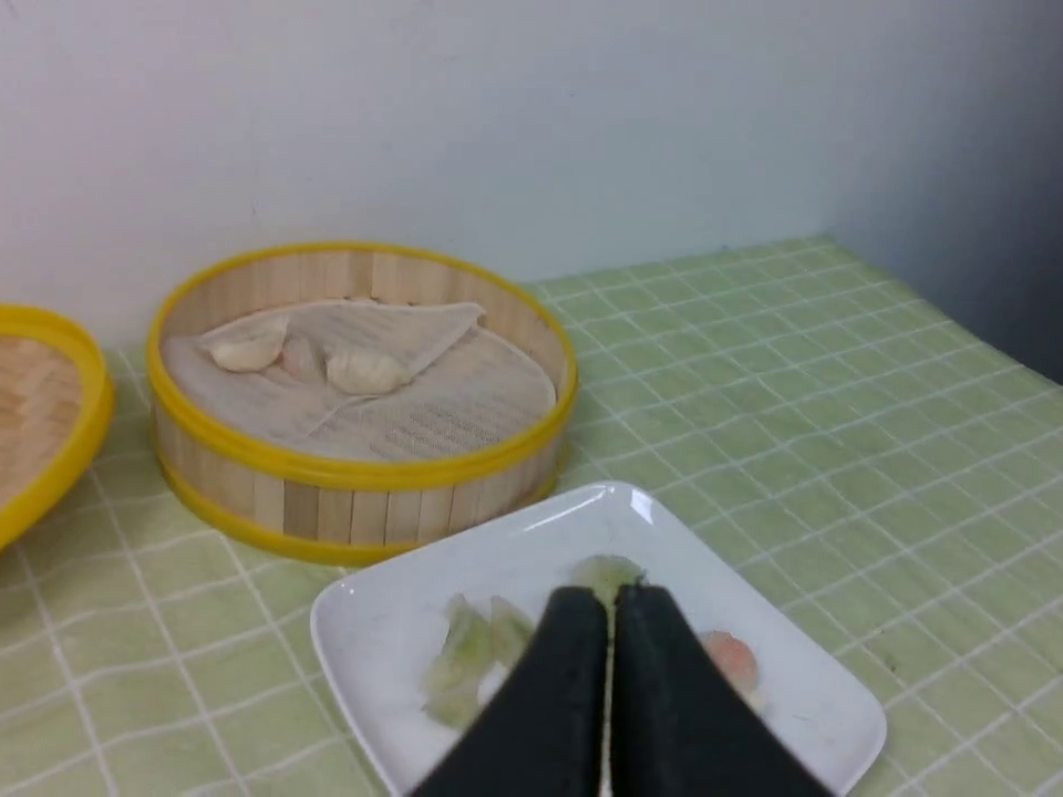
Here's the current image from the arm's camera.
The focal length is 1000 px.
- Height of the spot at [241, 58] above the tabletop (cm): 19.4
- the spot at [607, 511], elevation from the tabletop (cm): 1.5
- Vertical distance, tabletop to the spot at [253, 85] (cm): 17.7
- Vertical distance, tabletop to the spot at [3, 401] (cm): 4.5
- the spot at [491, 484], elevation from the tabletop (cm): 4.6
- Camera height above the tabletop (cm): 41.4
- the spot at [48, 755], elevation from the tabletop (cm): 0.0
